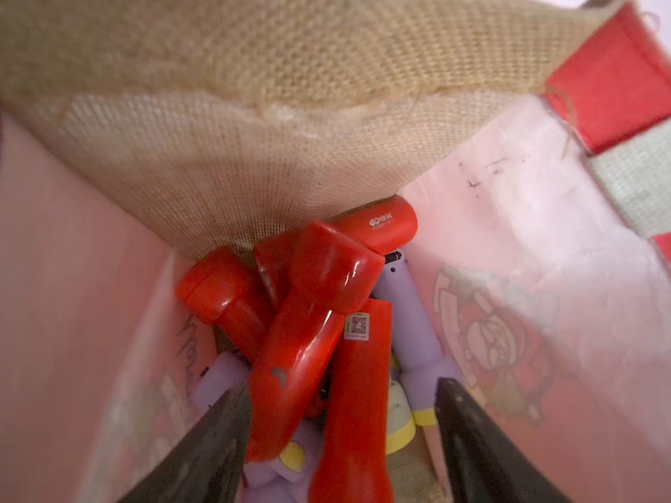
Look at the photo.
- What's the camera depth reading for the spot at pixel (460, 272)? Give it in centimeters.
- roughly 20.4 centimeters
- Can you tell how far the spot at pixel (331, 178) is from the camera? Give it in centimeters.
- roughly 11.7 centimeters
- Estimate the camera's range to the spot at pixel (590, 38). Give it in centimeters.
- roughly 9.0 centimeters
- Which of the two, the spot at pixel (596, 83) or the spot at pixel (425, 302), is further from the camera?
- the spot at pixel (425, 302)
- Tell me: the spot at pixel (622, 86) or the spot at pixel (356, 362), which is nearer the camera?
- the spot at pixel (622, 86)
